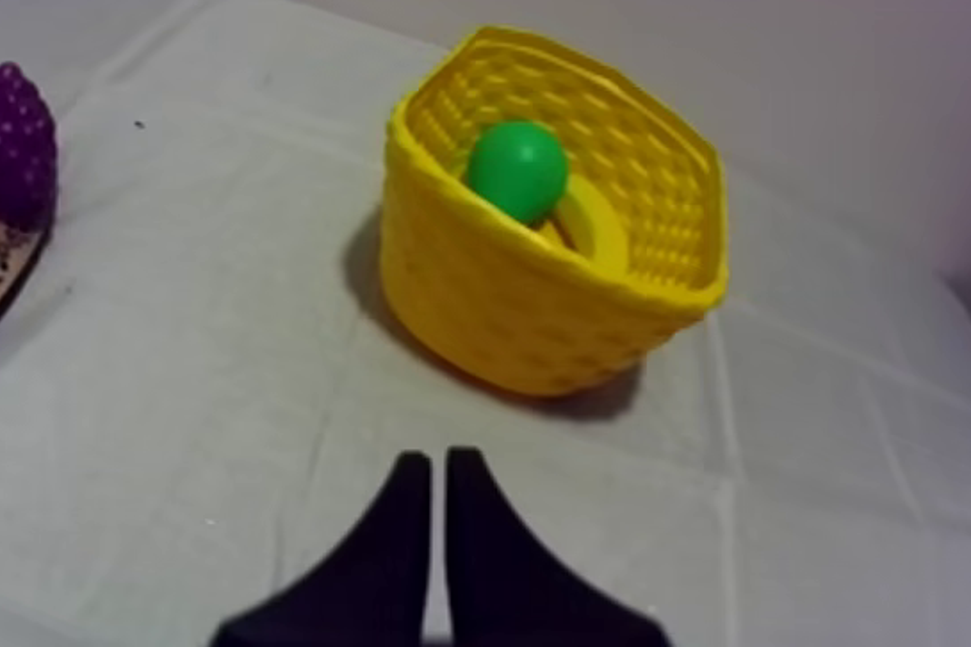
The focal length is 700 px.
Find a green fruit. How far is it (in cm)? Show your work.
Location: (517, 170)
Endpoints: (477, 138), (562, 194)
Span in pixels = √((562 − 477)² + (194 − 138)²) = 102 px
Physical span ≈ 6.3 cm
Distance from the camera = focal length × physical span ÷ span in pixels = 700 × 6.3 ÷ 102 = 43.2 cm
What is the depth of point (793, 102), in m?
0.60
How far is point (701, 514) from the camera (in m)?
0.34
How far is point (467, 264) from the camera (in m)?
0.29
